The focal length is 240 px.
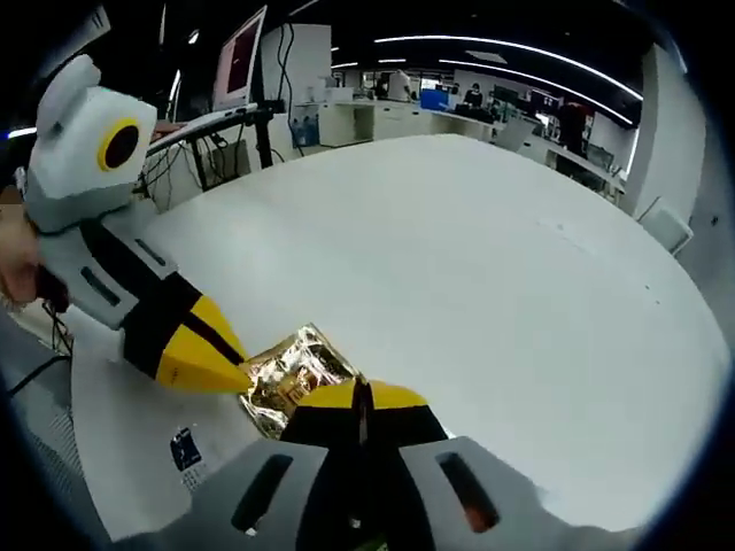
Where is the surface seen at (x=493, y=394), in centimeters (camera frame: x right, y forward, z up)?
(7.6, 11.6, -7.0)

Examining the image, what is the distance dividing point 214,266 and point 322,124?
3555mm

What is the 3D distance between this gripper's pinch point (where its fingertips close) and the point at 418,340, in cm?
3.4

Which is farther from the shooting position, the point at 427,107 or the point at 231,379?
the point at 427,107

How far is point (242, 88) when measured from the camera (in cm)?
34.6

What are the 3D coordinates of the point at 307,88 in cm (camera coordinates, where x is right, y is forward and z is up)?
(-86.5, 277.1, 281.2)

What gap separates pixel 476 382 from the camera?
0.123 m

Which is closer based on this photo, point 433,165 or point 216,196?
point 216,196

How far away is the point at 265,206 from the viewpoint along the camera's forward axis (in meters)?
0.288

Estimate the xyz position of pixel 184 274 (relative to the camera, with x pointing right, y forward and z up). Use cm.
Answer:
(-17.7, 19.0, 0.1)

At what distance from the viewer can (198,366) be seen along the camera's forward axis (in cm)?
7.9

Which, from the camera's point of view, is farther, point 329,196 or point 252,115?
point 252,115

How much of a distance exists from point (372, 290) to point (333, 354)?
0.058 m

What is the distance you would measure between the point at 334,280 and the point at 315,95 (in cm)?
375.9

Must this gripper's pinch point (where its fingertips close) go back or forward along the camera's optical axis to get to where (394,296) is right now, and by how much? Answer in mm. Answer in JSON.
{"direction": "forward", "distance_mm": 47}

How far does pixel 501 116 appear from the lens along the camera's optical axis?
3447mm

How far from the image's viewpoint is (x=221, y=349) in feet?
0.362

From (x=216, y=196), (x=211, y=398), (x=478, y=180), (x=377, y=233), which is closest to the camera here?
(x=211, y=398)

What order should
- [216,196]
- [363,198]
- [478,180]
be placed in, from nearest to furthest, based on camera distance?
[363,198] < [216,196] < [478,180]

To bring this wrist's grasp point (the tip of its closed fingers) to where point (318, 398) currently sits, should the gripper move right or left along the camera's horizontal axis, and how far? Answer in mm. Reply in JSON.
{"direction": "left", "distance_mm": 30}

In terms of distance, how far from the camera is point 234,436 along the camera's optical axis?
0.315 ft

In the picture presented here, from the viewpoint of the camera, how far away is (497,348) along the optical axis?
0.458 feet

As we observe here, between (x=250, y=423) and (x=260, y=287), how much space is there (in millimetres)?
107

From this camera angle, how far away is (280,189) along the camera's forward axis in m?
0.326

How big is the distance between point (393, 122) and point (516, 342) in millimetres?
2740

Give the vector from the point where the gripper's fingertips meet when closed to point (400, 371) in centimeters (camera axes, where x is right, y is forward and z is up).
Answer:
(0.9, 0.4, 0.0)

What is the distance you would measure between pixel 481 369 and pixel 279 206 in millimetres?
280
